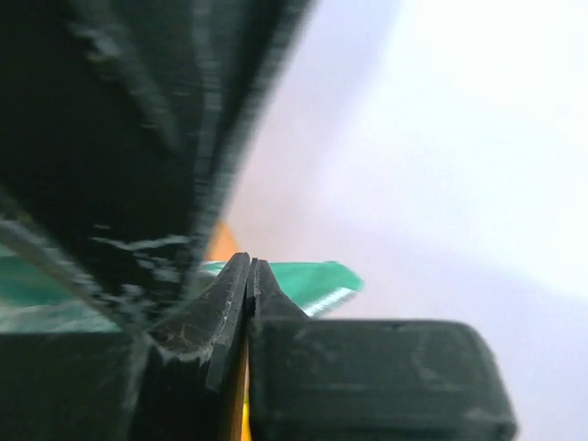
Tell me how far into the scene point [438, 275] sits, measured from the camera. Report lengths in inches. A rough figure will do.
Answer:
25 in
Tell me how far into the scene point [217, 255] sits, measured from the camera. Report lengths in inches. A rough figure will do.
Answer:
28 in
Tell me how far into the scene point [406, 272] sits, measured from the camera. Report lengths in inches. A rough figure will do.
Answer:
25 in
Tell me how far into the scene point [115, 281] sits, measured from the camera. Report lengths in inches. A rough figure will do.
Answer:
3 in
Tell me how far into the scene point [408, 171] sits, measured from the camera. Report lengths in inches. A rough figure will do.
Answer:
24 in
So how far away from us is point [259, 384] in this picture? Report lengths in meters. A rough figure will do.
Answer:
0.03 m
